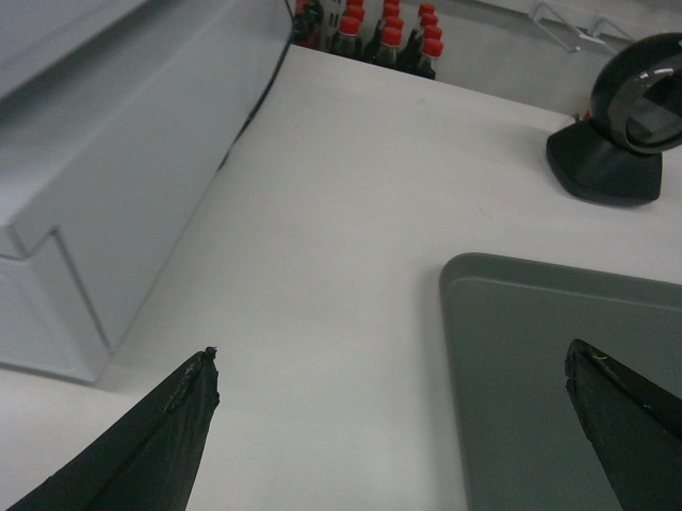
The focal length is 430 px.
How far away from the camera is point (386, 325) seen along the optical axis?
10.11 inches

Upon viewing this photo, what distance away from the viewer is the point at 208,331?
0.232m

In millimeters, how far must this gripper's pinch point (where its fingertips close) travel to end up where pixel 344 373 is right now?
135

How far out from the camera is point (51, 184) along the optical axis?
0.442 feet

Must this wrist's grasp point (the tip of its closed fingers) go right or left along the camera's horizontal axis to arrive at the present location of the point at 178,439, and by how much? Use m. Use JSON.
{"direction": "left", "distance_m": 0.040}

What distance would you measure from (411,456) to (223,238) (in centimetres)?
17.2

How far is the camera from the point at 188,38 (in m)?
0.217

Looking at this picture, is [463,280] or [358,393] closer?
[358,393]

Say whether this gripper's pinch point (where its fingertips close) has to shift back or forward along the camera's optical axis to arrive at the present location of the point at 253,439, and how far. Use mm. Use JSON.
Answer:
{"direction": "forward", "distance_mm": 99}

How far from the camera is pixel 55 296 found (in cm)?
14.8

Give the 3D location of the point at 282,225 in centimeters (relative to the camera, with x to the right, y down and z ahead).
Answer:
(-4.5, -2.7, 29.9)

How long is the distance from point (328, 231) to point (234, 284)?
0.261 ft

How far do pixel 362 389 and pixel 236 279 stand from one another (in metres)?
0.100

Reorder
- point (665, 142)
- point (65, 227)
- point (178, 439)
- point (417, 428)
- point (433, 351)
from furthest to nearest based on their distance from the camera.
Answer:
point (665, 142)
point (433, 351)
point (417, 428)
point (65, 227)
point (178, 439)

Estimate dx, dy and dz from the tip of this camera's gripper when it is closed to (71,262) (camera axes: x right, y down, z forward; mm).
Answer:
(-106, -23, 52)

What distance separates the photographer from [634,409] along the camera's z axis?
79mm

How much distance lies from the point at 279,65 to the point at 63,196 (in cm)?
33.8

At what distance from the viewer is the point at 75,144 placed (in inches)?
5.74

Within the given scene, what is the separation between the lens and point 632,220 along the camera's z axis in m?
0.390

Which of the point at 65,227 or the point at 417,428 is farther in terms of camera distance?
the point at 417,428

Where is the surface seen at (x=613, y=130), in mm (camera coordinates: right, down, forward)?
(227, -114, 363)

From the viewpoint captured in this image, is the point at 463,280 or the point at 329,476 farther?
the point at 463,280

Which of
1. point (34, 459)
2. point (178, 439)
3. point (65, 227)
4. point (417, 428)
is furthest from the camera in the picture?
point (417, 428)

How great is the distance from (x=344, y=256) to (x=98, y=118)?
6.58 inches

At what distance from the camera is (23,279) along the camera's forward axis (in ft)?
0.447

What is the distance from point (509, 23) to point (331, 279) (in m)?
0.880

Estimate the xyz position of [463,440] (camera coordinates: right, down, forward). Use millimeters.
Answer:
(57, 87, 209)
